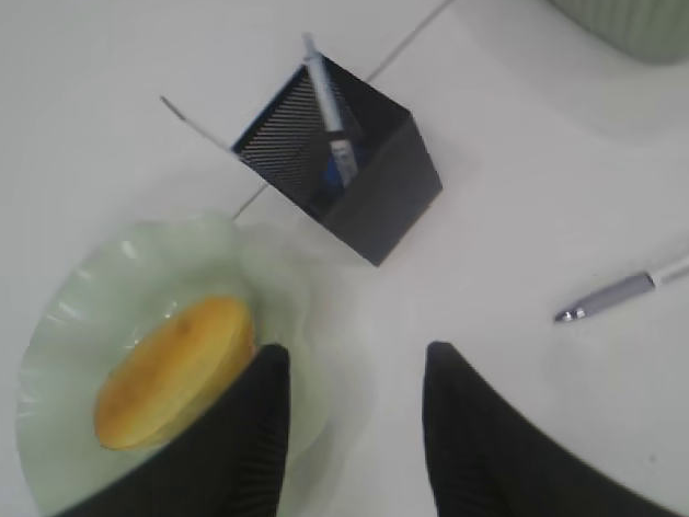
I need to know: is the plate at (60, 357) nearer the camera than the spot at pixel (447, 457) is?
no
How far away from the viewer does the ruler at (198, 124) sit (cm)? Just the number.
43.3
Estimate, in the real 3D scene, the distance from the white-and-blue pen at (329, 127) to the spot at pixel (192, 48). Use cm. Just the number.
22.4
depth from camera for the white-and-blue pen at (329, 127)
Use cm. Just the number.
29.8
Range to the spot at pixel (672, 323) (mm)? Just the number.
297
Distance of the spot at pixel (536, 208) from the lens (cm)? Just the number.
33.5
